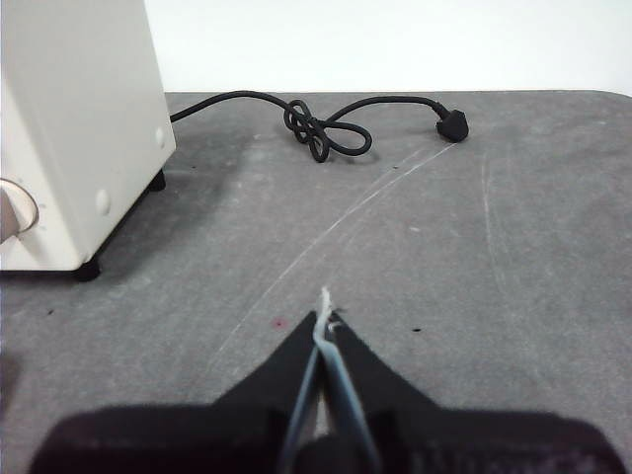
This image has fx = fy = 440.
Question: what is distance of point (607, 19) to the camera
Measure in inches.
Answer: 24.9 inches.

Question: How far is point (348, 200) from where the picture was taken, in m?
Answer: 0.427 metres.

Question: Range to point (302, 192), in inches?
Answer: 17.4 inches.

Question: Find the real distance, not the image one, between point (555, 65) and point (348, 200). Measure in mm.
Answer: 466 millimetres.

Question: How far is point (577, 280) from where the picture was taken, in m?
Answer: 0.320 metres.

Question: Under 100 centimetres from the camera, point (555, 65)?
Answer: Yes.

